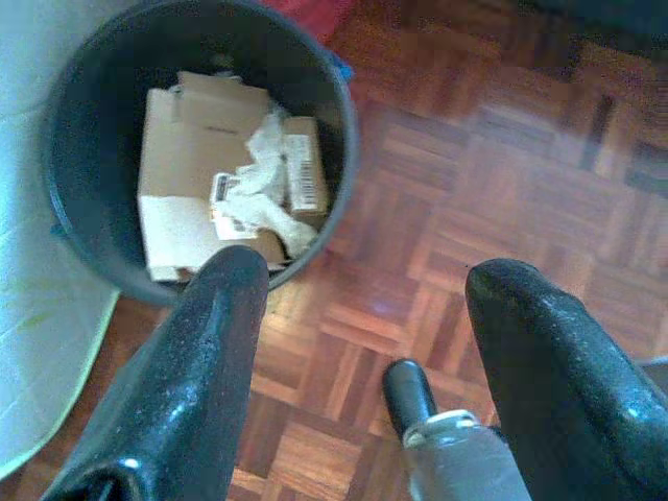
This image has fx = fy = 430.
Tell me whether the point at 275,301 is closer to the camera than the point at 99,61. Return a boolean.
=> False
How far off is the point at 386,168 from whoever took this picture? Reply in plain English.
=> From where the picture was taken, the point at 386,168 is about 68.9 centimetres away.
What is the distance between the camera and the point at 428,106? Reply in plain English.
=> The distance between the lens and the point at 428,106 is 68.7 centimetres.
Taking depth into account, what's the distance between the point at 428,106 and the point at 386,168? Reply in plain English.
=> Measured point to point, the point at 428,106 and the point at 386,168 are 12.2 centimetres apart.
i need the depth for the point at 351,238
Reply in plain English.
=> The point at 351,238 sits 68.8 centimetres from the camera.
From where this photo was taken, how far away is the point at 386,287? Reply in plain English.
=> The depth of the point at 386,287 is 68.3 centimetres.
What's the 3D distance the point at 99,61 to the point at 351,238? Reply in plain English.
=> Measured point to point, the point at 99,61 and the point at 351,238 are 41.3 centimetres apart.
